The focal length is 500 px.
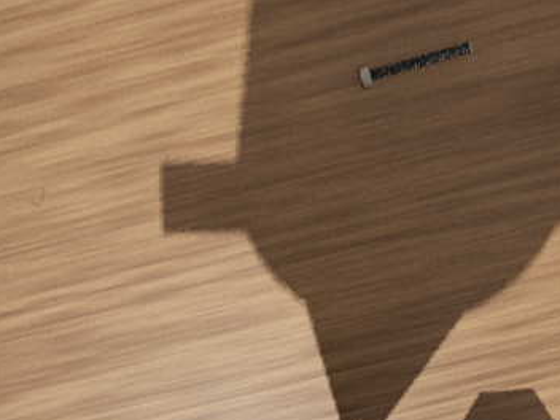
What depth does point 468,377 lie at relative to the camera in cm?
13.5

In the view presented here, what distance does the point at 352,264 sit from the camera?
0.13m

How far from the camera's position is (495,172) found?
0.12 metres

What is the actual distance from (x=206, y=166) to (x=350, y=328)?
0.06 metres

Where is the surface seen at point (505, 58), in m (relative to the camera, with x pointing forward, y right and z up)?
(0.119, 0.055, 0.037)

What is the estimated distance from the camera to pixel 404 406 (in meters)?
0.14

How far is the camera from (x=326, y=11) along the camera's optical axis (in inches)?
4.71

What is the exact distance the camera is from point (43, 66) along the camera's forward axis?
12.6 cm

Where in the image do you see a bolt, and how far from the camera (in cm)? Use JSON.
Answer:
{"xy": [411, 64], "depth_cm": 11.7}

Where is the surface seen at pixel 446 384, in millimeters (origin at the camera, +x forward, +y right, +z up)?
(136, 47, -49)

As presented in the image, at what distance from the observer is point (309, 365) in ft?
0.45

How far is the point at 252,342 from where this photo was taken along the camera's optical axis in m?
0.14

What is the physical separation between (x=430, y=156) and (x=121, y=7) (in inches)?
3.24
